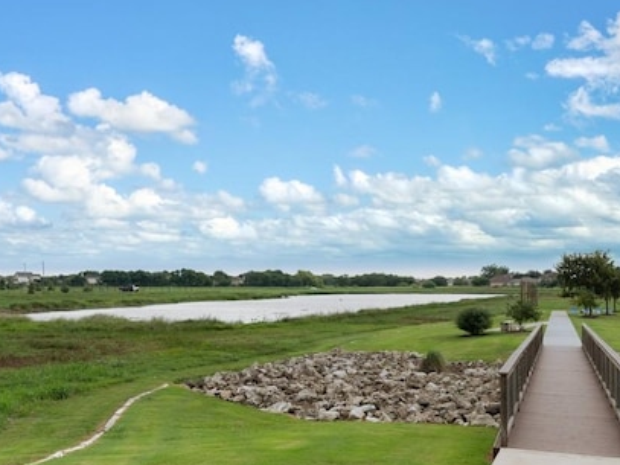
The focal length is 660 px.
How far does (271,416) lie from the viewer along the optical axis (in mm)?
13318

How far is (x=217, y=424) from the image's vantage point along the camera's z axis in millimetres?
11959

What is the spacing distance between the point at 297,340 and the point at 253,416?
17.6 m

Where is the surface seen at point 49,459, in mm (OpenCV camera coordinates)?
(-3302, 2887, 8390)

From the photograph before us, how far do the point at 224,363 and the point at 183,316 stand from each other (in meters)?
29.4

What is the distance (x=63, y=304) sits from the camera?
63.5 metres

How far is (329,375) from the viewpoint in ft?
60.3

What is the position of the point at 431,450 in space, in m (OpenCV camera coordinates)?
(1.53, 2.74, 8.11)

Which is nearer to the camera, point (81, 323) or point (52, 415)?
point (52, 415)

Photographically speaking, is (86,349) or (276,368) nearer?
(276,368)

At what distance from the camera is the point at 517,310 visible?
2797 cm

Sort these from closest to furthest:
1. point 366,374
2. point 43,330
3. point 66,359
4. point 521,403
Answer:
point 521,403 → point 366,374 → point 66,359 → point 43,330

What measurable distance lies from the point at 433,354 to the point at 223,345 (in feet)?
38.4

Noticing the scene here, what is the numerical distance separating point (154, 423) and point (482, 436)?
5892mm

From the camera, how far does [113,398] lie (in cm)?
1515

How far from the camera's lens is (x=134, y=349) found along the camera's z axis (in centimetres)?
2624

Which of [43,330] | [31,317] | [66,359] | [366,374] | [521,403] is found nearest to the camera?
[521,403]

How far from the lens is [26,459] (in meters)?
8.86

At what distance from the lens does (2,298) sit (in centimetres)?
6561

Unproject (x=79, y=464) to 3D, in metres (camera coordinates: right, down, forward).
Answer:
(-2.68, 2.71, 7.70)

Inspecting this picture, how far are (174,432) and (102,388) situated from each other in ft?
22.3

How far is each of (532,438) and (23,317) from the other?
4010cm

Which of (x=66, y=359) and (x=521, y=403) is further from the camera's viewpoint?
(x=66, y=359)
